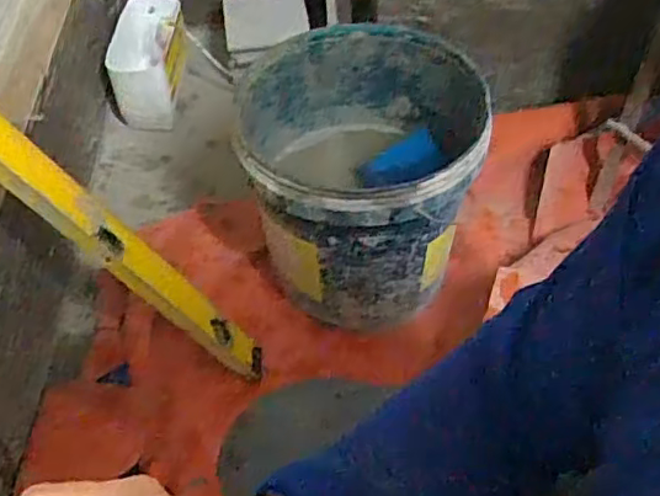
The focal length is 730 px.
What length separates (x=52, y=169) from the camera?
76.9cm

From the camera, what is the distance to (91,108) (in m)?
1.32

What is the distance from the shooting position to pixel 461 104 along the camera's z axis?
1.08m

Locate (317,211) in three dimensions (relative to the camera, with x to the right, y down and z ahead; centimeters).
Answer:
(-1.5, -4.2, 82.1)

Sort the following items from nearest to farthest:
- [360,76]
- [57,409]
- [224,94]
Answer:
[57,409] < [360,76] < [224,94]

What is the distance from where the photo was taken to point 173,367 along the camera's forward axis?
0.97 m

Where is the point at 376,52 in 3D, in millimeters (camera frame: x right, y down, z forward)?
(64, -272, 1016)

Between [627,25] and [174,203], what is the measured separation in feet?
2.70

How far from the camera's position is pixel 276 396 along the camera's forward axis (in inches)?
26.73

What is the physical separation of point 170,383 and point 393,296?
0.32m

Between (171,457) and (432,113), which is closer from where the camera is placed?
(171,457)

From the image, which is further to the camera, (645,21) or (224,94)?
(224,94)

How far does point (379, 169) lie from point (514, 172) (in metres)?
0.26

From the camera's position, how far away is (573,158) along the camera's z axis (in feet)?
3.92

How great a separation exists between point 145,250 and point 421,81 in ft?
1.52

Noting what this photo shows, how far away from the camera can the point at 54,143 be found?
115.5 cm

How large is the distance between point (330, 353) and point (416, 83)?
421mm

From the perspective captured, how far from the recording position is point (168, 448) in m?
0.93

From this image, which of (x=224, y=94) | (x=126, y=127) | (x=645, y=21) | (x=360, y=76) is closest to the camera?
(x=360, y=76)

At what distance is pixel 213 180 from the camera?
135.6 centimetres

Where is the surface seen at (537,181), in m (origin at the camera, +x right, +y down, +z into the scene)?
(0.339, -0.109, 1.204)

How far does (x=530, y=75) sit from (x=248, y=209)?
0.53 m

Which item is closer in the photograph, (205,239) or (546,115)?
(205,239)
